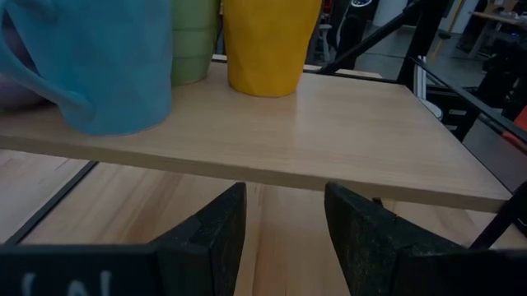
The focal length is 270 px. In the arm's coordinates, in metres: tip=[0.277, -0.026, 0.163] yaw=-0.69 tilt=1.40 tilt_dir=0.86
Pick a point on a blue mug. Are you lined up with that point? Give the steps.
Blue mug: pixel (97, 41)
Going straight down, the gripper lands at: (281, 235)
Offset right in the picture ≈ -0.104 m
Offset up in the picture ≈ 0.063 m
Picture right, in the arm's axes = (cos(yaw), sin(yaw)) = (cos(-0.69), sin(-0.69)) = (0.771, -0.637)
Picture up, in the arm's axes = (-sin(yaw), cos(yaw)) = (0.637, 0.771)
Move = offset right × picture right + offset up × picture up = -0.104 × (0.771, -0.637) + 0.063 × (0.637, 0.771) = (-0.040, 0.115) m
Target = tip + move = (0.277, -0.026) + (-0.040, 0.115) = (0.237, 0.089) m
Distance to move = √((-0.040)² + 0.115²) = 0.122 m
Lined up (within 0.02 m)? 0.122 ≥ 0.02, so no
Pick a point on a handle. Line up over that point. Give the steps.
Handle: pixel (70, 101)
Going straight down, the gripper lands at: (281, 235)
Offset right in the picture ≈ -0.122 m
Offset up in the picture ≈ 0.057 m
Picture right, in the arm's axes = (cos(yaw), sin(yaw)) = (cos(-0.69), sin(-0.69)) = (0.771, -0.637)
Picture up, in the arm's axes = (-sin(yaw), cos(yaw)) = (0.637, 0.771)
Move = offset right × picture right + offset up × picture up = -0.122 × (0.771, -0.637) + 0.057 × (0.637, 0.771) = (-0.058, 0.122) m
Target = tip + move = (0.277, -0.026) + (-0.058, 0.122) = (0.219, 0.096) m
Distance to move = √((-0.058)² + 0.122²) = 0.135 m
Already lined up (within 0.02 m)? 0.135 ≥ 0.02, so no
